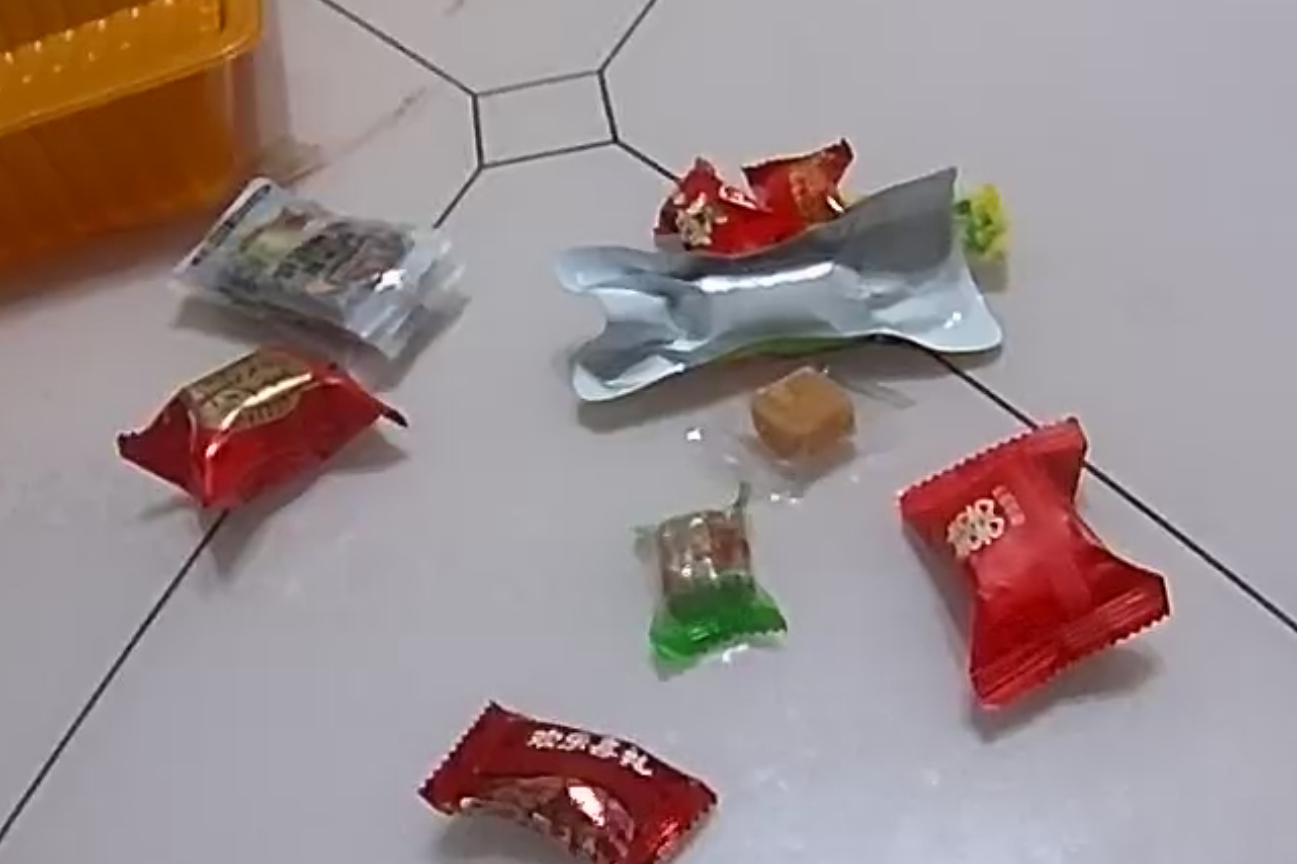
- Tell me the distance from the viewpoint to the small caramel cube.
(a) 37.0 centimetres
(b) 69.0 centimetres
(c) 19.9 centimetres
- (a)
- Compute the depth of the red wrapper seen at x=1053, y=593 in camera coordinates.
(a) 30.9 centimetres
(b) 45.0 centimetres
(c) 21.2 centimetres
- (a)
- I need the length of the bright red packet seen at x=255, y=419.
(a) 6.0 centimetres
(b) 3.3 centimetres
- (a)
